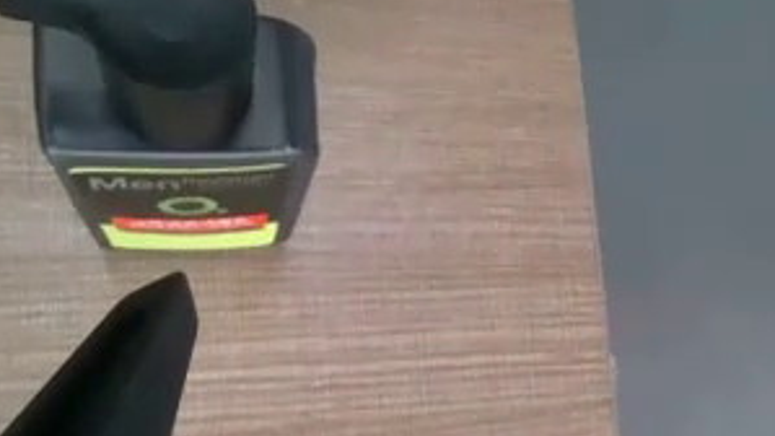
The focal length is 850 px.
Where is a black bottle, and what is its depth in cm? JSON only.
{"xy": [177, 79], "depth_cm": 16.5}
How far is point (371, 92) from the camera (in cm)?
31.2
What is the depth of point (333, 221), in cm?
30.3
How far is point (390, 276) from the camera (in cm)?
30.7
